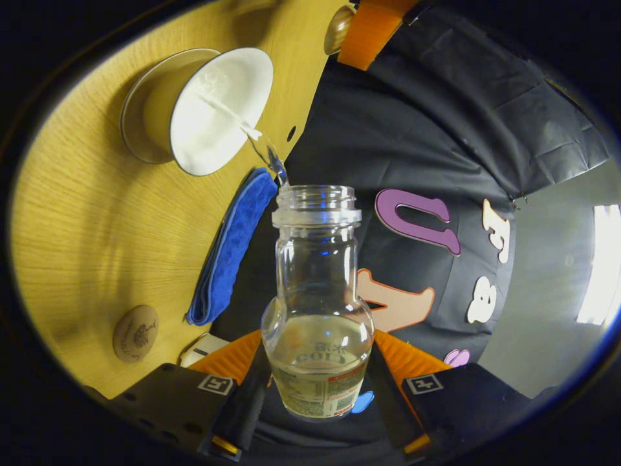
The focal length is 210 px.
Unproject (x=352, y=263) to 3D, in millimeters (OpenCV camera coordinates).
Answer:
(19, 16, 94)

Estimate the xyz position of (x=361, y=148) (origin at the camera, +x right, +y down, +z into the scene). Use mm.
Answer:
(192, -372, 720)

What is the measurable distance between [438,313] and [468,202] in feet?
2.131

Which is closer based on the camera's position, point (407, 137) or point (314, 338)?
point (314, 338)

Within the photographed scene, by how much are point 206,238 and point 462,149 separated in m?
1.181

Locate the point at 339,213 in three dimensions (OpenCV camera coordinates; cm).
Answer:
(1.2, -0.9, 8.6)

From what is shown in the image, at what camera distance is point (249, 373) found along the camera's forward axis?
0.077 m

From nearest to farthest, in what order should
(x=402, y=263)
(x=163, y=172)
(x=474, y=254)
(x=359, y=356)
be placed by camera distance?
(x=359, y=356) → (x=163, y=172) → (x=402, y=263) → (x=474, y=254)

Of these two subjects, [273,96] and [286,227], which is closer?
[286,227]

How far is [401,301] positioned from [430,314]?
0.164m

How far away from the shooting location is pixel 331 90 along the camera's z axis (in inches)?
26.00

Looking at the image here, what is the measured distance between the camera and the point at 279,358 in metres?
0.085

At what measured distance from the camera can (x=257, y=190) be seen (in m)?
0.440

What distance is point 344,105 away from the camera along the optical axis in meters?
0.692

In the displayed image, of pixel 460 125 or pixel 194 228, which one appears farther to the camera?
pixel 460 125

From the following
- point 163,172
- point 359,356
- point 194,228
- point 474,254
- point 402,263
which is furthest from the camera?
point 474,254

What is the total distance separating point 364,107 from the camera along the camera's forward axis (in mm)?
689

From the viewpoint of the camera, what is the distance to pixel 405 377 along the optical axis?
0.223 ft

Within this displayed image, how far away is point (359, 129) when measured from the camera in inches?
28.34

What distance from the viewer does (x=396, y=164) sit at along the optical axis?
0.743 metres

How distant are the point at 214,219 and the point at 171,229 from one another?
0.128 metres

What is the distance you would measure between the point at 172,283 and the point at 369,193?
0.649 meters

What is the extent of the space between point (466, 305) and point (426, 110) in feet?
3.278
